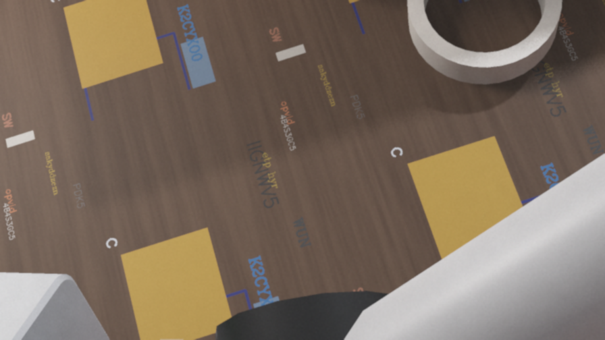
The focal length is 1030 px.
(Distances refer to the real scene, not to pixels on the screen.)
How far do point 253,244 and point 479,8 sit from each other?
21.5 cm

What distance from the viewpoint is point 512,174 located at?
0.63 metres

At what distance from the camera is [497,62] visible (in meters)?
0.63

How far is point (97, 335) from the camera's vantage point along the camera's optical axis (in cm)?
46.5

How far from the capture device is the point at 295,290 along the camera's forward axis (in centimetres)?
62.0

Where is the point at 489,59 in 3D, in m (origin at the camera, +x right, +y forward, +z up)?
(0.115, 0.633, 0.068)

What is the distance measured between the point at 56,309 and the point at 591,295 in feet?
0.78

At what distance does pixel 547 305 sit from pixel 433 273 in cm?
4.4

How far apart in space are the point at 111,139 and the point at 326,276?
171mm

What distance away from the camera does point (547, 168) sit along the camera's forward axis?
0.63 m

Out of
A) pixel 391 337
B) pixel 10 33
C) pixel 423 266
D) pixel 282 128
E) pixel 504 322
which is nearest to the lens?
pixel 504 322

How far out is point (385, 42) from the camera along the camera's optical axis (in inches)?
26.49

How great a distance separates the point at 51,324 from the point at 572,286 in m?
0.23

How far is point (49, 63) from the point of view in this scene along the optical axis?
0.70 meters

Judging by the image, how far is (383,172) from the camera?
64.1 cm

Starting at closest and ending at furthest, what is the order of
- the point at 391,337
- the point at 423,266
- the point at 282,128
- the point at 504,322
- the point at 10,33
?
the point at 504,322
the point at 391,337
the point at 423,266
the point at 282,128
the point at 10,33

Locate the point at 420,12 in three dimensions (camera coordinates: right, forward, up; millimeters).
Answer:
(75, 651, 100)

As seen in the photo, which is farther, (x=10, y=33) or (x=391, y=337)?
(x=10, y=33)

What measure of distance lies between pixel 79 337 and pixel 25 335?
3.5 cm

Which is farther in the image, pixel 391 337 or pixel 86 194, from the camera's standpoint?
pixel 86 194

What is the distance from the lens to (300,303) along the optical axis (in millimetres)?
349

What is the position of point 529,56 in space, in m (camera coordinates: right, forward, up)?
(0.140, 0.633, 0.070)
